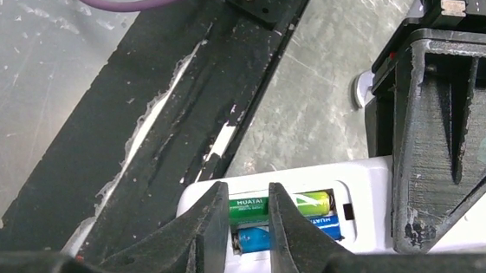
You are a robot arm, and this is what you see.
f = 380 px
<question>How far must I translate sideways so my jaws align with the green battery near x=314, y=203? Round it.</question>
<answer>right: 0.03m</answer>
<question>Could you estimate how far the blue battery near x=250, y=237 is from the fingertips of the gripper? Round it.</question>
<answer>0.02m</answer>
